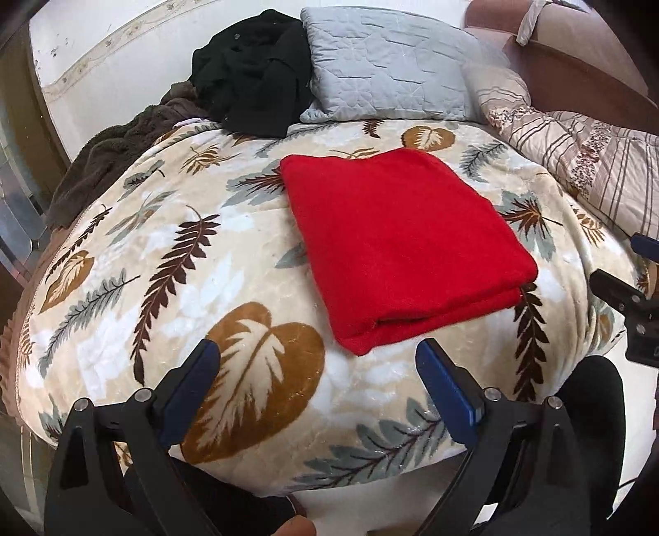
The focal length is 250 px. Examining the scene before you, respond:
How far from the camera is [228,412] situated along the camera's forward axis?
162mm

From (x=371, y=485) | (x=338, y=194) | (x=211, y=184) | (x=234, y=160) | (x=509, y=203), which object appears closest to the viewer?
(x=371, y=485)

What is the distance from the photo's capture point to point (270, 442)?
150mm

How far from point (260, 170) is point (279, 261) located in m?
0.22

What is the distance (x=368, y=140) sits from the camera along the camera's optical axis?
43.2 centimetres

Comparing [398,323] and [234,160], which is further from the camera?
[234,160]

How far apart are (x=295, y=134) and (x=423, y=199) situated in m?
0.38

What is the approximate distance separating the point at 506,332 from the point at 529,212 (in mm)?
203

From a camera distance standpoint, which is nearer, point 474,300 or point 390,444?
point 390,444

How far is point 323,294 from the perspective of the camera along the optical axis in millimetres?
178

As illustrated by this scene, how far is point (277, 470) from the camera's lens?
140mm

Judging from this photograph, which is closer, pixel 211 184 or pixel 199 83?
pixel 211 184

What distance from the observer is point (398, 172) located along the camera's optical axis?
0.26 meters

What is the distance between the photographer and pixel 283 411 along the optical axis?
0.16 m

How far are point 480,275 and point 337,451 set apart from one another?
0.545 ft

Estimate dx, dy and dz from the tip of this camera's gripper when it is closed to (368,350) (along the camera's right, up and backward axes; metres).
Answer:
(0.035, -0.020, -0.033)

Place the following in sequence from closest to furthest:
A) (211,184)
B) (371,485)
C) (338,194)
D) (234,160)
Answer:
1. (371,485)
2. (338,194)
3. (211,184)
4. (234,160)

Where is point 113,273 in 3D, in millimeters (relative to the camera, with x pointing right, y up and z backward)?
(-274, -6, -260)

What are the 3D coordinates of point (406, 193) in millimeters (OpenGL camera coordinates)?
(85, 73, -224)

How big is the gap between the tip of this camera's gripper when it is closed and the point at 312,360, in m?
0.06

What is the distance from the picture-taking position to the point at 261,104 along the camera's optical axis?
0.46m

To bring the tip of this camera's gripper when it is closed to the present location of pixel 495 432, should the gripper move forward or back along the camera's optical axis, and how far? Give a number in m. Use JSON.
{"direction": "back", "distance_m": 0.084}

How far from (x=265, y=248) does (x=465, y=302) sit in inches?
7.85

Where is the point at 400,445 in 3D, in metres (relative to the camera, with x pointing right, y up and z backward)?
(0.060, -0.125, -0.142)

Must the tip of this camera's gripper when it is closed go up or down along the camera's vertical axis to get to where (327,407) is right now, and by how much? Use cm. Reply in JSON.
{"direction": "down", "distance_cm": 6.3}

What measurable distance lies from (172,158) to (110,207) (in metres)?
0.19

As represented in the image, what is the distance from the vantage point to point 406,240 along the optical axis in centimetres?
18.0
